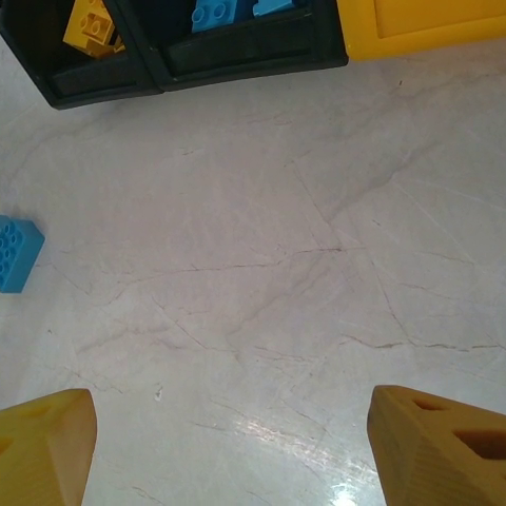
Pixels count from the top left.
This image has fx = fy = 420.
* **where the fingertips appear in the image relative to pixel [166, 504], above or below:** above
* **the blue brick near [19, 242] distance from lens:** 0.365 m
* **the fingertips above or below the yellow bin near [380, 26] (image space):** below
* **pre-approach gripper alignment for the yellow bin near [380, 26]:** 0.064 m right, 0.082 m up
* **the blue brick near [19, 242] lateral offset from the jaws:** 0.184 m left
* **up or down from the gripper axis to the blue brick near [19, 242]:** down
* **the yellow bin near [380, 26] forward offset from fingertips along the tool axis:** 0.132 m
